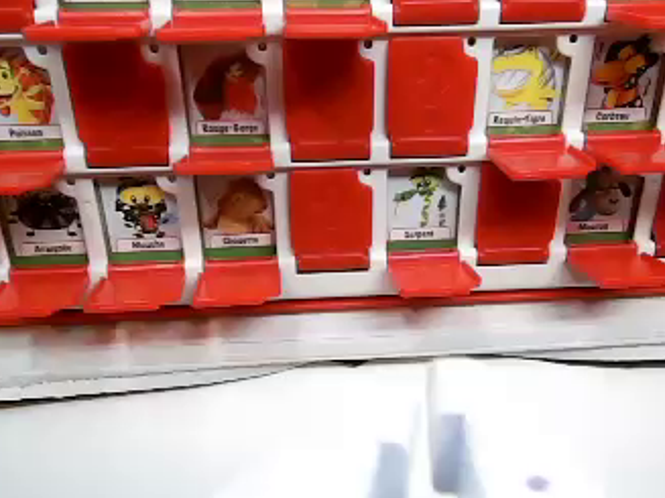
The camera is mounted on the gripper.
the red-and-white plastic flap game board near (365,287) z-depth = 9.8 inches
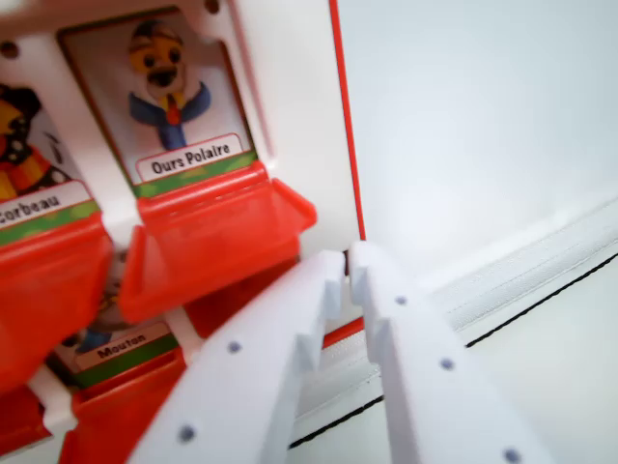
the game board near (300,97) z-depth = 2.7 inches
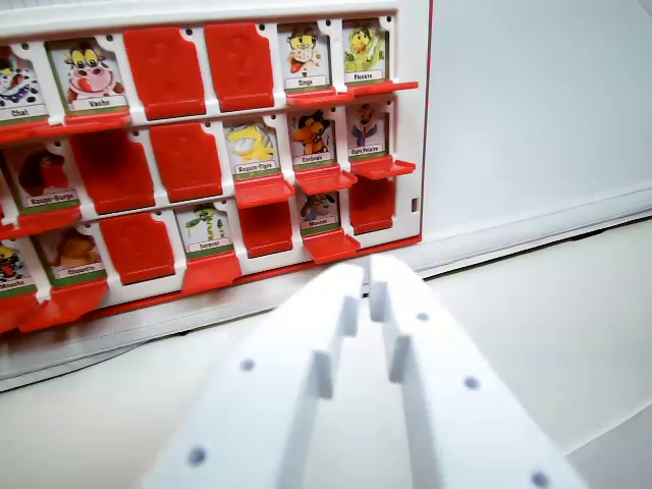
the bottom-row ledge near (331,246) z-depth = 7.9 inches
